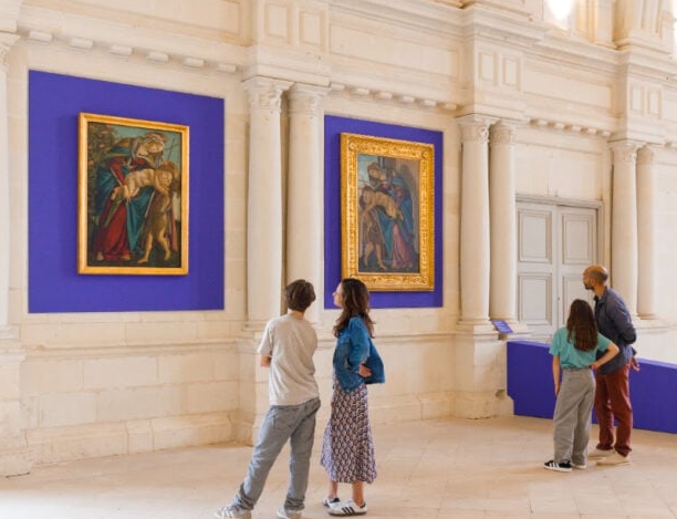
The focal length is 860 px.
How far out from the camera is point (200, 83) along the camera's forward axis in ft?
29.5

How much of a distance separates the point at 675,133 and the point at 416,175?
18.2 feet

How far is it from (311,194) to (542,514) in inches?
177

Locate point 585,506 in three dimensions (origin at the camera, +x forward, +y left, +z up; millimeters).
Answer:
(6403, -1838, -1834)

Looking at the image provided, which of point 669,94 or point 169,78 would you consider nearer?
point 169,78

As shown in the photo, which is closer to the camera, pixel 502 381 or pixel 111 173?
pixel 111 173

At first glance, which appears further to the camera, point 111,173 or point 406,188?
point 406,188

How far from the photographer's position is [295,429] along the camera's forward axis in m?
5.76

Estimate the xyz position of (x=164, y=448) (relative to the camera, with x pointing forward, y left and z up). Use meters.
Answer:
(8.52, 1.73, -1.88)

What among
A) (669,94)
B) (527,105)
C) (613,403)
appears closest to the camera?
(613,403)

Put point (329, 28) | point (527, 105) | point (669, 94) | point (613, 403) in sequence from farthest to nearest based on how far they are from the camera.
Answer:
point (669, 94) → point (527, 105) → point (329, 28) → point (613, 403)

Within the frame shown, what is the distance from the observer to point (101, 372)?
27.1ft

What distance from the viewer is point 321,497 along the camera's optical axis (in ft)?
21.7

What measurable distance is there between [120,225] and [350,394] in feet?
11.4

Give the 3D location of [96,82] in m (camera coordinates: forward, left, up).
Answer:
(8.29, 2.35, 1.72)

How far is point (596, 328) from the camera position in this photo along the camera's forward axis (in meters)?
7.63

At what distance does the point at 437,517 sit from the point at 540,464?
2.18 metres

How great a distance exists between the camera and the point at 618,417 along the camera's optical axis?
8.02 meters

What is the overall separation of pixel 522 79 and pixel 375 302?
3741mm

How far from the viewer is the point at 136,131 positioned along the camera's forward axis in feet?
27.8

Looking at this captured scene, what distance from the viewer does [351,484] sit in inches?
262

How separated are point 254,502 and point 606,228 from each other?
29.0 ft

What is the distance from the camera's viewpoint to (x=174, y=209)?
8.71m
